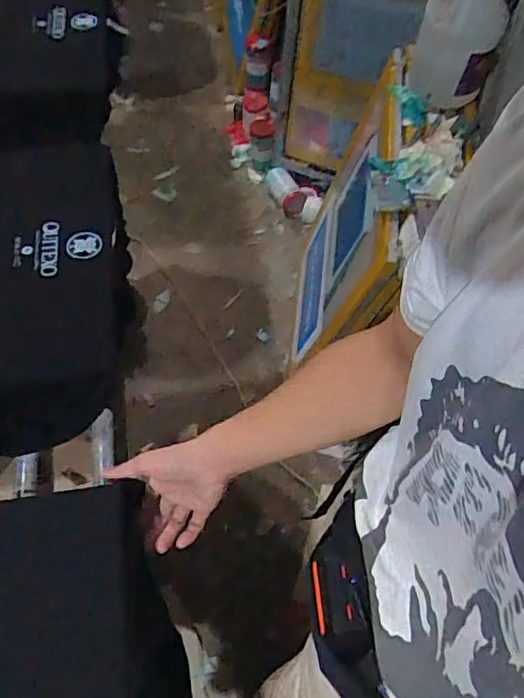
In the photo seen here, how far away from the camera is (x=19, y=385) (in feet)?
3.719

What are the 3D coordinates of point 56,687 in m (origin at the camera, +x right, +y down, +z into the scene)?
(-0.434, 0.716, 1.176)

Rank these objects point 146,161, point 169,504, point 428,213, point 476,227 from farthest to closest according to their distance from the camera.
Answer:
point 146,161 → point 428,213 → point 169,504 → point 476,227

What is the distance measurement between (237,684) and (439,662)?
1.052 meters

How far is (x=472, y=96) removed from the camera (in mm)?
1160

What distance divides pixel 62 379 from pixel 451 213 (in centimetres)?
99.0

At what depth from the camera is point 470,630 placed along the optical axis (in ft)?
1.165

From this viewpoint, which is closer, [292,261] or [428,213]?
[428,213]

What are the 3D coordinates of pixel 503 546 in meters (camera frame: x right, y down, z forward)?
(0.134, 0.109, 0.301)

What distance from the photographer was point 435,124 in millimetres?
1186

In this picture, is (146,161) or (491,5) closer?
(491,5)

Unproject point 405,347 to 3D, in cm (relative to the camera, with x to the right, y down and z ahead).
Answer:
(11.9, -0.1, 45.5)

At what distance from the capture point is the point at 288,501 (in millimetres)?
1572

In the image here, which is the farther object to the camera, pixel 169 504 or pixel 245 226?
pixel 245 226

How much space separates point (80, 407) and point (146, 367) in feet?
1.502

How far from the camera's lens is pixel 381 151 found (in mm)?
1295

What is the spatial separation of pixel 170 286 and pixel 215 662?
113.1 cm

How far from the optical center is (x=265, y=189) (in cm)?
233.4

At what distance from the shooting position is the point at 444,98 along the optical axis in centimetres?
118.4

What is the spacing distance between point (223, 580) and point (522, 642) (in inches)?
46.81

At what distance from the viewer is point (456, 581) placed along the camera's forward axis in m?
0.386

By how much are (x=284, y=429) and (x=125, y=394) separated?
1148 millimetres

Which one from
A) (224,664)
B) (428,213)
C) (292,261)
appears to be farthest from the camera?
(292,261)
